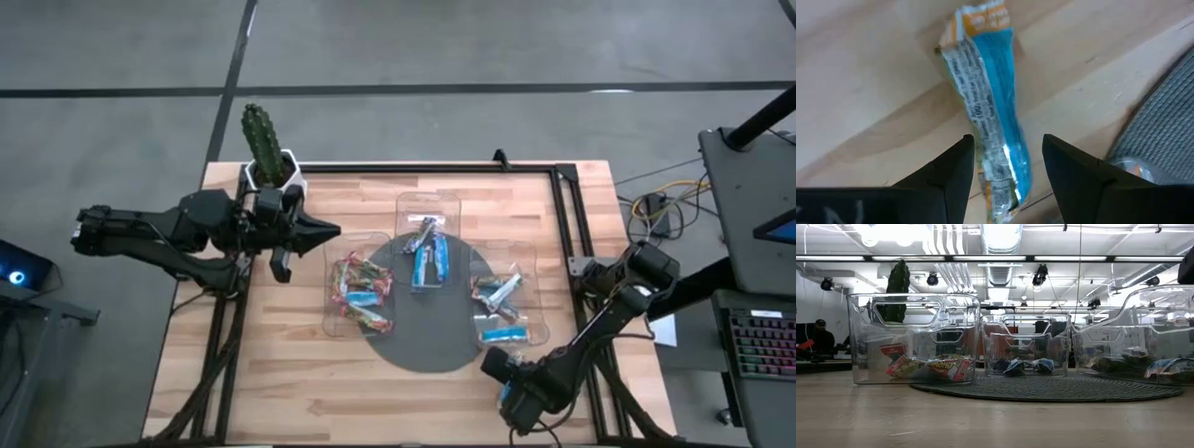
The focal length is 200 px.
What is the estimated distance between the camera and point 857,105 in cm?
11.5

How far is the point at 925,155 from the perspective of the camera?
5.24 inches

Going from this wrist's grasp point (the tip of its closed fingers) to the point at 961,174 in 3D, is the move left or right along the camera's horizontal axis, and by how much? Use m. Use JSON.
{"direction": "left", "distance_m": 0.023}

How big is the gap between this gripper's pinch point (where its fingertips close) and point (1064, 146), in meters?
0.029

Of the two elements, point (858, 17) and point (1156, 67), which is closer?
point (858, 17)

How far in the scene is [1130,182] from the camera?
6.0 centimetres

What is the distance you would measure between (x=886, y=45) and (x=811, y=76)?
0.044 meters

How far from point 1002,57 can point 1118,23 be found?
7.8 centimetres

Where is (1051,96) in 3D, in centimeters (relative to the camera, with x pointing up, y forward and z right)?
(0.8, 12.9, 3.7)

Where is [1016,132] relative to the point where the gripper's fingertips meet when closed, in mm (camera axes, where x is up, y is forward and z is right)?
(6, 2, 2)

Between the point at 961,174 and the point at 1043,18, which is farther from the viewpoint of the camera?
the point at 1043,18

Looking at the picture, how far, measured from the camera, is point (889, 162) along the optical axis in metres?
0.132

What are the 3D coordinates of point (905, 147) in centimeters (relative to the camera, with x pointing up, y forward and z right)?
(-2.4, 12.9, -5.7)

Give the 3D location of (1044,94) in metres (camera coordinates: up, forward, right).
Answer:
(0.010, 0.128, 0.031)

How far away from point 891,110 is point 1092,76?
0.125 meters

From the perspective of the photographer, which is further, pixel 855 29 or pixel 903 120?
pixel 903 120

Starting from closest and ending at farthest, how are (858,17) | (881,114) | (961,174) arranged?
(961,174) < (858,17) < (881,114)

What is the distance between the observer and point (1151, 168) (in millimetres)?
165

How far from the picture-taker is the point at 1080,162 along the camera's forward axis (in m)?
0.073

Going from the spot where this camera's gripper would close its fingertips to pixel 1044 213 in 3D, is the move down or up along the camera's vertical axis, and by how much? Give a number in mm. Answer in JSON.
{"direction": "down", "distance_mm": 68}

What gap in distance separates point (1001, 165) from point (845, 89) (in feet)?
0.316

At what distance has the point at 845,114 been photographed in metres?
0.116

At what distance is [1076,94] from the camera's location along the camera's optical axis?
0.131 metres

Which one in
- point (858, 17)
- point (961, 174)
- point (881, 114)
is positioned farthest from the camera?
point (881, 114)

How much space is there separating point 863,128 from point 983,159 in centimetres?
7.5

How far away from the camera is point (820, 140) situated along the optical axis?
0.121 m

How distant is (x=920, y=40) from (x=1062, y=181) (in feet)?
0.319
